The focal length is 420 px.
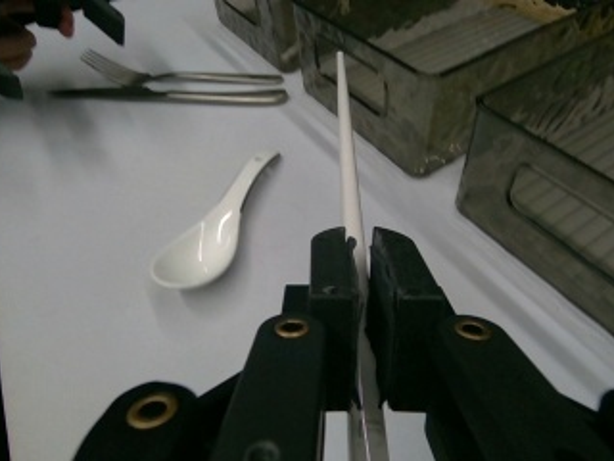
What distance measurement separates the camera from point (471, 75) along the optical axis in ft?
0.77

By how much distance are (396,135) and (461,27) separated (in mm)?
211

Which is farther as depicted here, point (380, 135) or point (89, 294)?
point (380, 135)

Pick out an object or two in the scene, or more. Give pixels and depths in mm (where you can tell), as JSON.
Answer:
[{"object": "white ceramic spoon", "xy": [206, 235], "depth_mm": 268}, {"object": "white chopstick", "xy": [348, 145]}]

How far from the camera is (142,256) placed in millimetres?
264

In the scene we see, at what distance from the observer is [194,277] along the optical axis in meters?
0.24

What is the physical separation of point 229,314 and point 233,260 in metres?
0.04

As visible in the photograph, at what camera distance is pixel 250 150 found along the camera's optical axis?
318 mm

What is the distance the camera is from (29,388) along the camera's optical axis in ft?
0.70

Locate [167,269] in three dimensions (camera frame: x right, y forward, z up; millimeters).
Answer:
(-82, 248, -23)

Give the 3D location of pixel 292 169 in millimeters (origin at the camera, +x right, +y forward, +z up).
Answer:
(-10, 299, 43)

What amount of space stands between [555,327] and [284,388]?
0.20 meters

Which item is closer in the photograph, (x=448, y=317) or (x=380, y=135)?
(x=448, y=317)

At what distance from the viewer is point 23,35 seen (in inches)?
13.43

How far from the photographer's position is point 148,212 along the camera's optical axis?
0.29 meters

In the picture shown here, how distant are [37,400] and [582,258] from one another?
0.28m

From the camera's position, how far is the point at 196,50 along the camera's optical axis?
1.420ft

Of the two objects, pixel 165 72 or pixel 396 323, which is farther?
pixel 165 72
